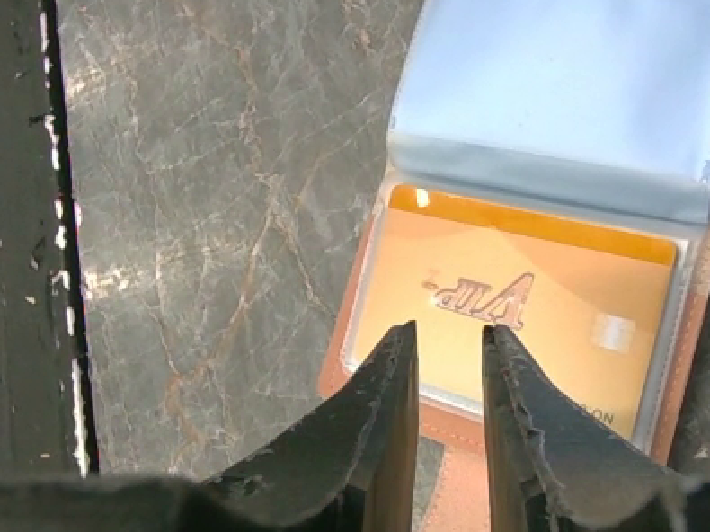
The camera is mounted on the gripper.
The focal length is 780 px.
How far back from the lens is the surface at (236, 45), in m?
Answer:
0.284 m.
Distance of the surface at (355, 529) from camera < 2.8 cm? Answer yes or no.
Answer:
no
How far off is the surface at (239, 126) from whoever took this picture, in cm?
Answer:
28.0 cm from the camera.
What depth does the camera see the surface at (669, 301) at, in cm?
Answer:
The depth is 18.4 cm.
